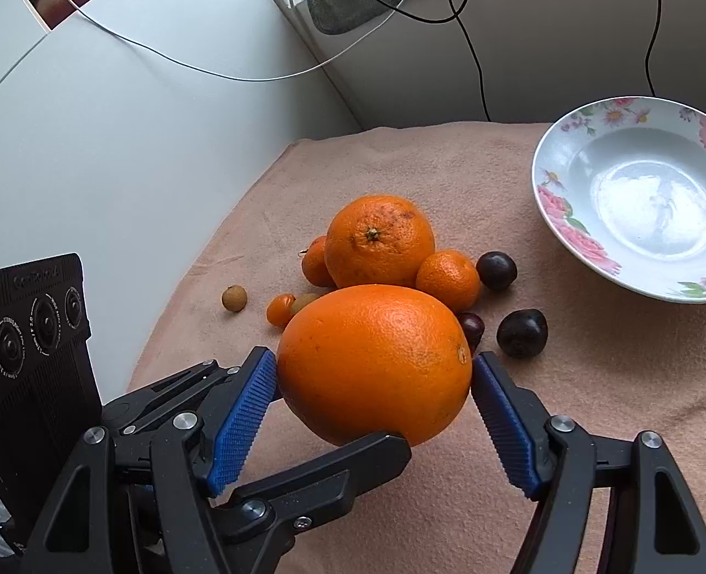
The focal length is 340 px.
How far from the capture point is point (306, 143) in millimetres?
459

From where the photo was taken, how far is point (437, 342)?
0.099m

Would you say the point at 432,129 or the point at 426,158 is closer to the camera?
the point at 426,158

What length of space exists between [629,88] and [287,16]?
0.513m

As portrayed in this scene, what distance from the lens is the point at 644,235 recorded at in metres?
0.144

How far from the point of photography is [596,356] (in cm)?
13.7

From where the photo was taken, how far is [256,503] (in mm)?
72

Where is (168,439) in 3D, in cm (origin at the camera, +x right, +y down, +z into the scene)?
(-4.6, 3.8, 6.8)

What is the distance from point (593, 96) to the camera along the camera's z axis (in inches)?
11.17

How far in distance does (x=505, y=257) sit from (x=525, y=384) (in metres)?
0.073

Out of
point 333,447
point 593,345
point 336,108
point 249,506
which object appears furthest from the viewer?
point 336,108

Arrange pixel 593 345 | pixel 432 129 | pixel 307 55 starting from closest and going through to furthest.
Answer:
1. pixel 593 345
2. pixel 432 129
3. pixel 307 55

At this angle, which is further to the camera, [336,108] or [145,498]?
[336,108]

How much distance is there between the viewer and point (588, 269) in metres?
0.162

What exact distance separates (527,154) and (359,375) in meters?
0.235

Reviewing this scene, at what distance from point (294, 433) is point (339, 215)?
5.80 inches

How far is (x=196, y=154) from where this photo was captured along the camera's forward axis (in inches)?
15.11

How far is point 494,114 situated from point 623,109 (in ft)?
0.837

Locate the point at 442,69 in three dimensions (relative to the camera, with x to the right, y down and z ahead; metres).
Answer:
(0.121, -0.298, 0.380)

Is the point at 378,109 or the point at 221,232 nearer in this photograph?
the point at 221,232

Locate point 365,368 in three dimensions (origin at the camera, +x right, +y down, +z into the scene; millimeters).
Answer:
(3, 24, 96)

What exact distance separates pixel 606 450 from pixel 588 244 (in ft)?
0.394

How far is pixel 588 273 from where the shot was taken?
16.1cm
